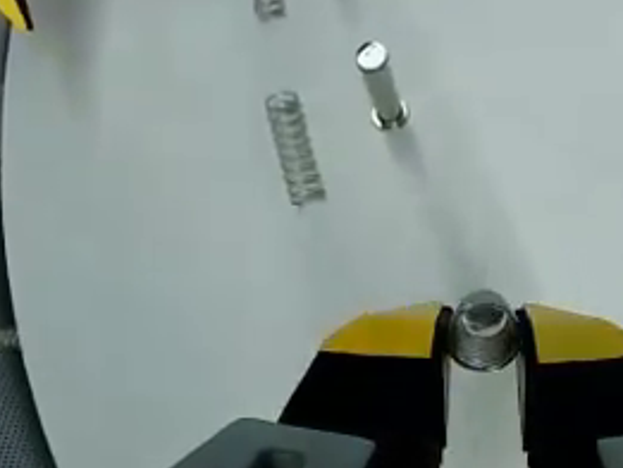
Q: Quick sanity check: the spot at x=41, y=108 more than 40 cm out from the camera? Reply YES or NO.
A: NO
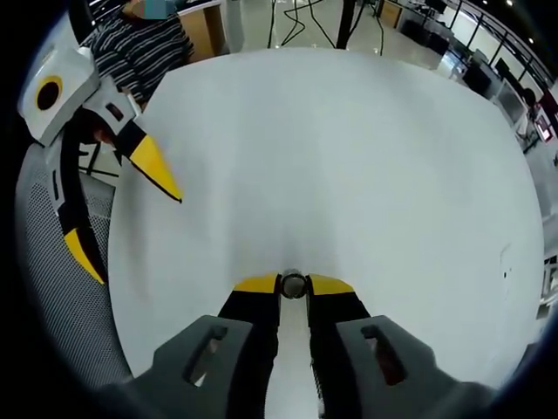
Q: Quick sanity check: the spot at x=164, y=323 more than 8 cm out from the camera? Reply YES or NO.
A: YES
